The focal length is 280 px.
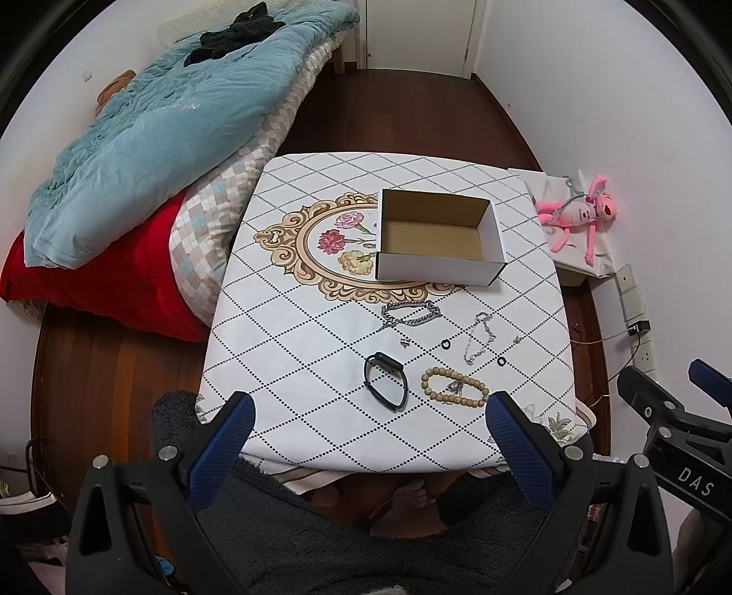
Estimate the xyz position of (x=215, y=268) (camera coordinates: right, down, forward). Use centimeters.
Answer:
(-27.1, -7.6, 44.1)

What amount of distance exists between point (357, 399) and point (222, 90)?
682 mm

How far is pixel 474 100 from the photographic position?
144.6 centimetres

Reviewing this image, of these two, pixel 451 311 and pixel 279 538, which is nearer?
pixel 279 538

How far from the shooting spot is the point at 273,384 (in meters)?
0.349

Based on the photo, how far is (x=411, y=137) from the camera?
1210 mm

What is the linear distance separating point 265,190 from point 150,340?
76.6 centimetres

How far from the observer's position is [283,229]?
17.41 inches

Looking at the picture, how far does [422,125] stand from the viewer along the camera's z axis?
49.71 inches

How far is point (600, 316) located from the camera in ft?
2.464

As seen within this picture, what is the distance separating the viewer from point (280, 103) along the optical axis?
565 millimetres

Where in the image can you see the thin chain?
(479,337)

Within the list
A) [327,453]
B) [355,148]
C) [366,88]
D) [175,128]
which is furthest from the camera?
[366,88]

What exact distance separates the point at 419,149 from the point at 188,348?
128.7cm

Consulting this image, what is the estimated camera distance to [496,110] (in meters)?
1.388

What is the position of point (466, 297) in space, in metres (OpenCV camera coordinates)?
(0.144, -0.021, 0.398)

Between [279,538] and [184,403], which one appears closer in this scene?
[279,538]

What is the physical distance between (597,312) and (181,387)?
1457mm
